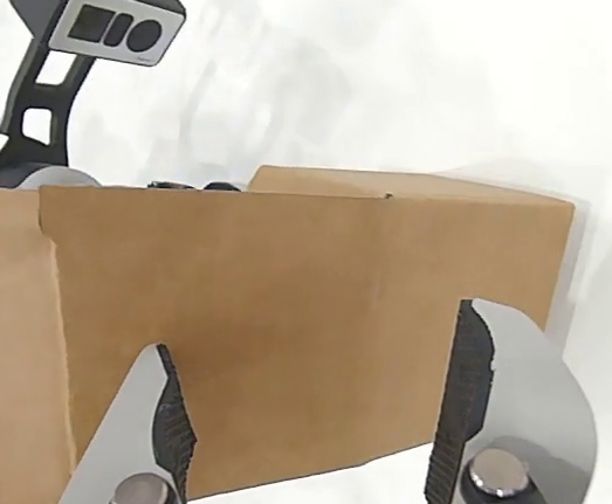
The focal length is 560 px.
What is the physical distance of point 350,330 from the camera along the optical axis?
151 millimetres

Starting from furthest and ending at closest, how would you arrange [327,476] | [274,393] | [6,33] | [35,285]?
[6,33] → [327,476] → [274,393] → [35,285]

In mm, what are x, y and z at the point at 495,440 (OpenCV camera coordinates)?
(30, 30, 85)

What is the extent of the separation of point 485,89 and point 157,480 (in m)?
0.196

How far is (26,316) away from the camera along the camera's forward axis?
126 mm

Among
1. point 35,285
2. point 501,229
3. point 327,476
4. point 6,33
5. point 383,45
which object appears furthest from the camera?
point 6,33

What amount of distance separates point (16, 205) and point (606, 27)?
0.613 ft

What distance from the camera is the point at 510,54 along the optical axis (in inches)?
8.59

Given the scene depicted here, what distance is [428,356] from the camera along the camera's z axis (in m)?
0.167

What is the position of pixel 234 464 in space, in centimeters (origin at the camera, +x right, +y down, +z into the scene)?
(-2.0, 5.5, 14.2)

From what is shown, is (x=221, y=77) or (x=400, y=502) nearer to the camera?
(x=400, y=502)

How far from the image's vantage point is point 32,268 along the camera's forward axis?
0.123 metres

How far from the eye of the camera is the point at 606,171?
0.194 metres

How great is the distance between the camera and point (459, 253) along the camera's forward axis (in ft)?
0.543

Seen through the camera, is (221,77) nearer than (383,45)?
No

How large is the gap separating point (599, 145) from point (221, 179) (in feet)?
0.723

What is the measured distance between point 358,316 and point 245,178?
20.1 centimetres

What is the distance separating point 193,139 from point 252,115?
58 mm

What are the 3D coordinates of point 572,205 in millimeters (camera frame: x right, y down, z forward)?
(93, -17, 196)

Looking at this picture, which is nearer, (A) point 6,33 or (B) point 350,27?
(B) point 350,27

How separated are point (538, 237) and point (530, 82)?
6.3 centimetres

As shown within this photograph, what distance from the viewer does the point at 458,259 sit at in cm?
16.6

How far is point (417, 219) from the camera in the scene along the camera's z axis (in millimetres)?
156
